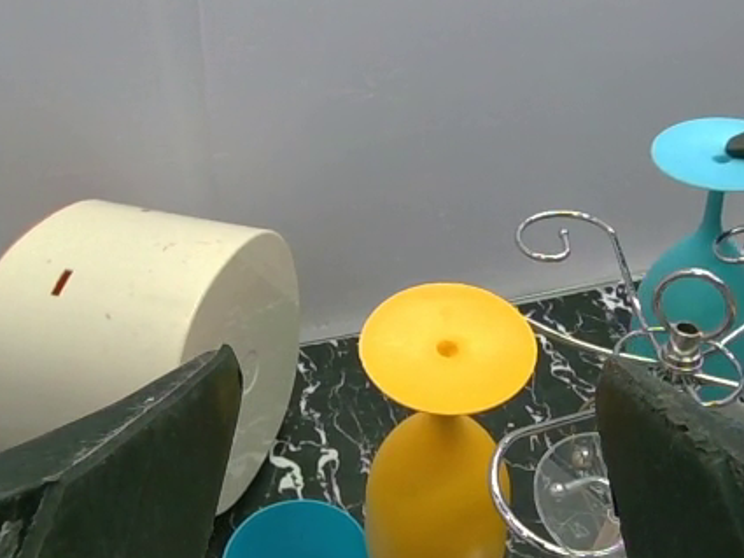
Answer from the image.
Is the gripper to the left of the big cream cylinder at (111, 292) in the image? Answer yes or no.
no

